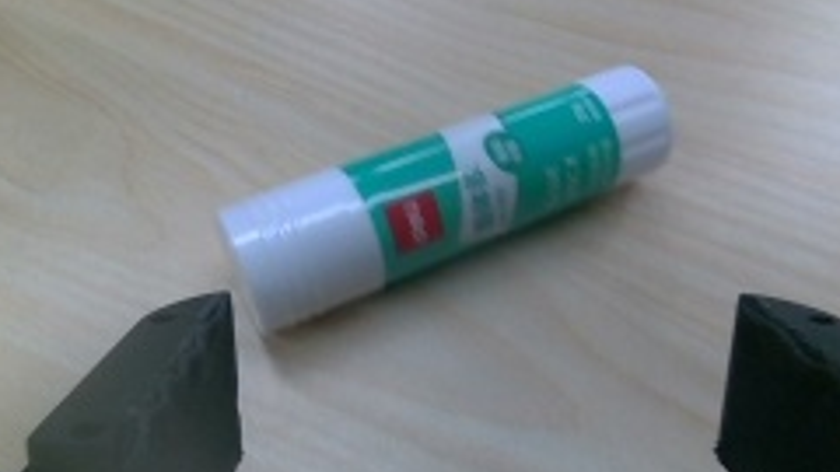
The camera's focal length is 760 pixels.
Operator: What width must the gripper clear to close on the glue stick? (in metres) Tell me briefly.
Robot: A grasp on the glue stick requires a jaw opening of about 0.024 metres.
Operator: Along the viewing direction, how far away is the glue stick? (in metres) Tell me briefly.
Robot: Seen from the camera, the glue stick lies at a depth of 0.142 metres.
